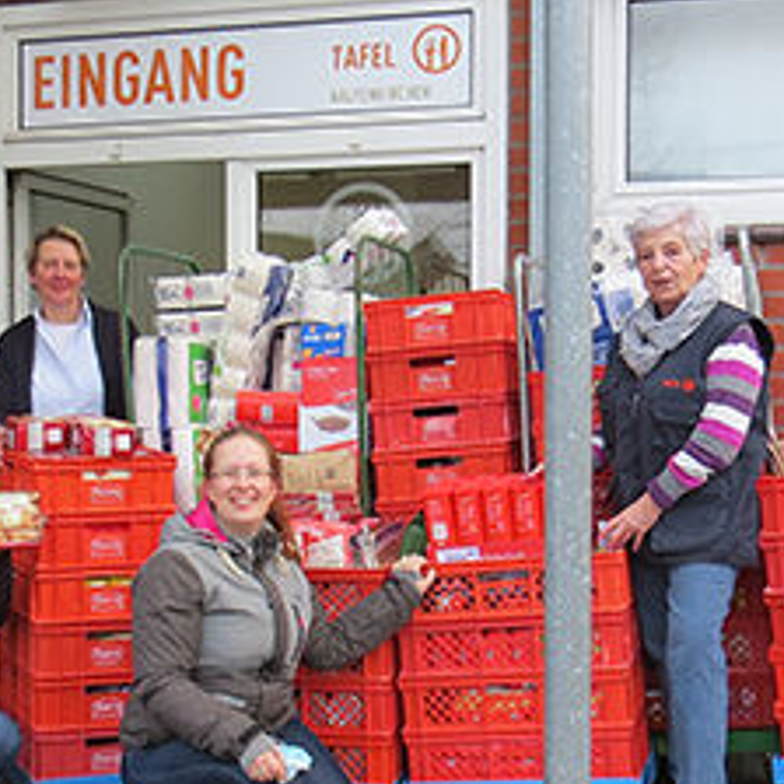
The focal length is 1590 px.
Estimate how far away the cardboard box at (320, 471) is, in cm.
525.8
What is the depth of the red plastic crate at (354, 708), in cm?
469.9
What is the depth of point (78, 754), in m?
4.891
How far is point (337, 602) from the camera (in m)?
4.695
